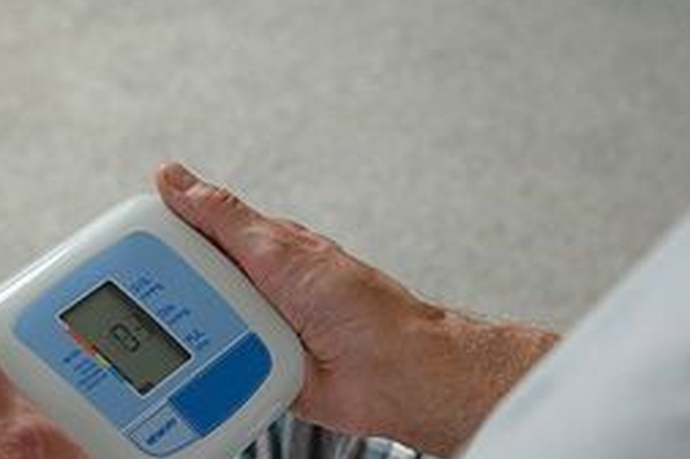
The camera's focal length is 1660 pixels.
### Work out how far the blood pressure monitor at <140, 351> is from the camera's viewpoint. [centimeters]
69.1 centimeters.

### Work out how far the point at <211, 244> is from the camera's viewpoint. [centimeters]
72.9 centimeters.

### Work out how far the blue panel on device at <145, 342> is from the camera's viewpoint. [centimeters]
69.4 centimeters.

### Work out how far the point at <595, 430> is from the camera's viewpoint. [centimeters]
45.1 centimeters.

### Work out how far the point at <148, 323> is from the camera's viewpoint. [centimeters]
69.7 centimeters.

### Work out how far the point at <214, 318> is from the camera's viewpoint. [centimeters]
70.9 centimeters.

